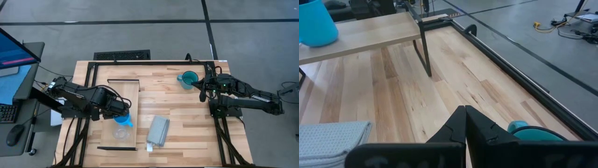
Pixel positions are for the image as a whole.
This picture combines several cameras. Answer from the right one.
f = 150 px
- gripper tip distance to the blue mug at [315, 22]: 16 inches
